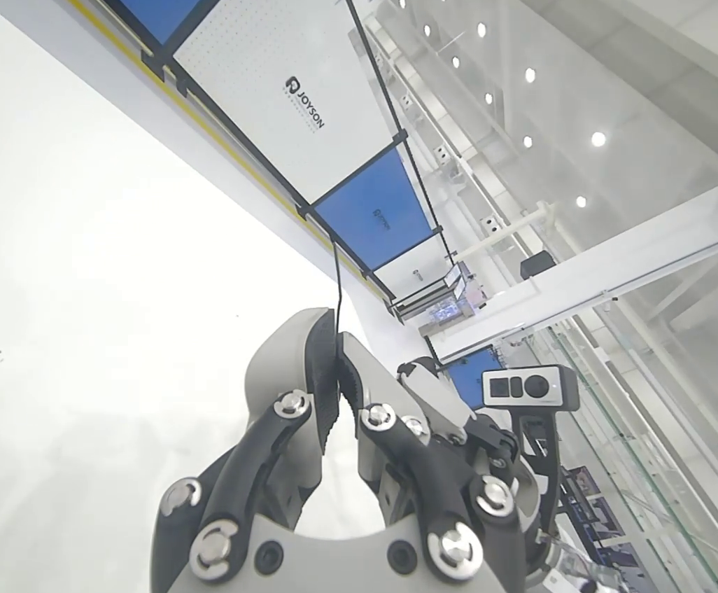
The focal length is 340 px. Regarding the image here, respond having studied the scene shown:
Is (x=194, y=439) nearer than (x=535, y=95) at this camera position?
Yes

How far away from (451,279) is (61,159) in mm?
3718

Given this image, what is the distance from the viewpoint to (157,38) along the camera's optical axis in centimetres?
165.8

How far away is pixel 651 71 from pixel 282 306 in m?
4.247

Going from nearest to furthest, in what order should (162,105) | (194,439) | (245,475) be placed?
(245,475), (194,439), (162,105)

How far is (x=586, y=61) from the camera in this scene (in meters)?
3.526

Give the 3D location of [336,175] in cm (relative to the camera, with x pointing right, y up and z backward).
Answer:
(-18.1, 92.8, -255.9)

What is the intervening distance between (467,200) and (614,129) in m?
1.717

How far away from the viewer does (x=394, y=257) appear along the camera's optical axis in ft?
11.550

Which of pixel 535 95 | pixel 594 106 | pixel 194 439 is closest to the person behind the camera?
pixel 194 439

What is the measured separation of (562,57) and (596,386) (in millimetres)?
3894

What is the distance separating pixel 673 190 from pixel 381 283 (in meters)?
2.836

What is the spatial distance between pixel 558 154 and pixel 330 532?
502.0 centimetres

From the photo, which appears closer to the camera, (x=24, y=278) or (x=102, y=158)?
(x=24, y=278)

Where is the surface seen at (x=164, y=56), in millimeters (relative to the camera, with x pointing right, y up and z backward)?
(-1031, 1261, -1722)

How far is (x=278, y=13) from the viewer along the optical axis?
1750mm

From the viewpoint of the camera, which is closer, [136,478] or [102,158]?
[136,478]

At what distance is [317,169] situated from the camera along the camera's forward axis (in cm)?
247.6

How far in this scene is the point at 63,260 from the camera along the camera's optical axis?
0.202 metres

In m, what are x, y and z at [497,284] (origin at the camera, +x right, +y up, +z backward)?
(1.842, 0.141, -4.395)

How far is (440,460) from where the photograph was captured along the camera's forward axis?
0.076m

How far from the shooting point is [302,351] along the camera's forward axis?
0.336 ft

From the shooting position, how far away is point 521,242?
4.542 meters
